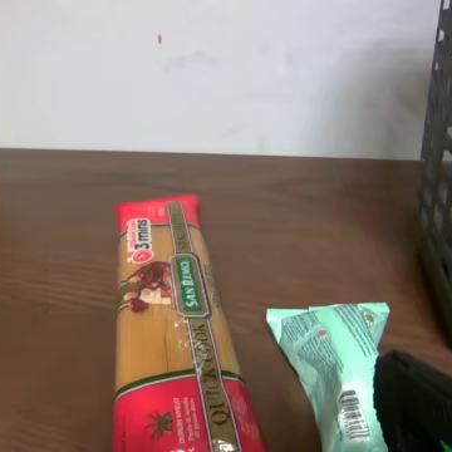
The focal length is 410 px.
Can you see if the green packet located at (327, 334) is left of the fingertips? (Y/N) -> N
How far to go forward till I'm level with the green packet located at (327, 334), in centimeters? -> around 13 centimeters
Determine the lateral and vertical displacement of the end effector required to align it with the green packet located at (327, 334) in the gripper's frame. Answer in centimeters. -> 10 centimeters to the right and 10 centimeters down
